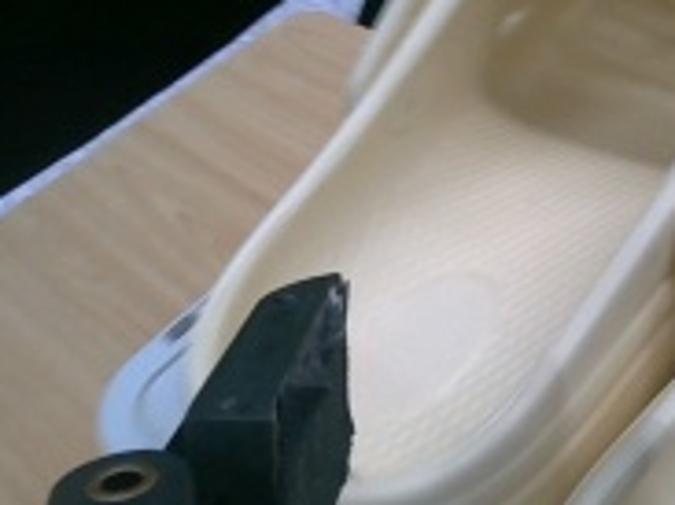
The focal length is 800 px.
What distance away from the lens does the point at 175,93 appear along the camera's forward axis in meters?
0.60

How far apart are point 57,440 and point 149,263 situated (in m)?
0.12

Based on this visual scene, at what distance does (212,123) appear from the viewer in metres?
0.57

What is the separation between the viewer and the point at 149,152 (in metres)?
0.57

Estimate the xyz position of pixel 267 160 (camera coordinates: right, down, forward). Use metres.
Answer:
(-0.043, -0.059, 0.532)

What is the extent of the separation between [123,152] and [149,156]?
0.074 ft

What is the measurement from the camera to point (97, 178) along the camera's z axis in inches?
22.01

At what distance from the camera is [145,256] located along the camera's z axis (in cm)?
50.0

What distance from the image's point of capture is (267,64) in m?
0.60

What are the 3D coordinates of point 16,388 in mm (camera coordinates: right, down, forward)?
(-169, 74, 456)

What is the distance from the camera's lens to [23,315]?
493mm

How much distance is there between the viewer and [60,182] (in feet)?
1.86

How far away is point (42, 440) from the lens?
0.43 metres

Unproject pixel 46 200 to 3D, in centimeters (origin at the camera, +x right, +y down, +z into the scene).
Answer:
(-18.6, -3.3, 55.7)
